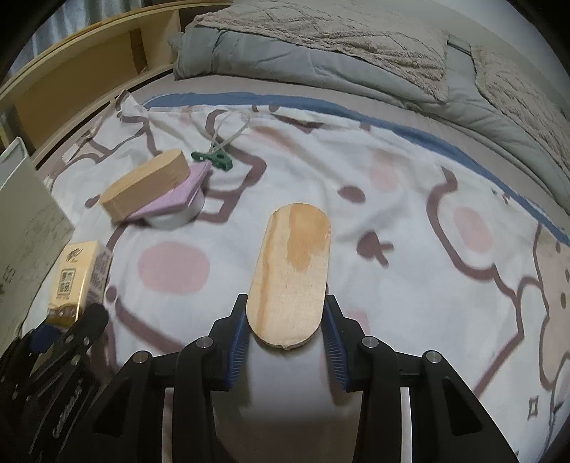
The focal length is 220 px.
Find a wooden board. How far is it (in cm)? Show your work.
Pixel: (284, 311)
Edges: (255, 267), (326, 283)
Span in pixels = sqrt((326 - 255)**2 + (283 - 267)**2) = 73 px
Real span ~ 3.8 cm
Depth = focal length * real span / span in pixels = 220 * 3.8 / 73 = 11.5 cm
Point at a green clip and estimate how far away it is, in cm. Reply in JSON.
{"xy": [220, 160], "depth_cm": 19.5}
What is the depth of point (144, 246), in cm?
15.0
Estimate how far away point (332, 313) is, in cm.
9.8
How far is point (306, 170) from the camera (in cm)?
18.2
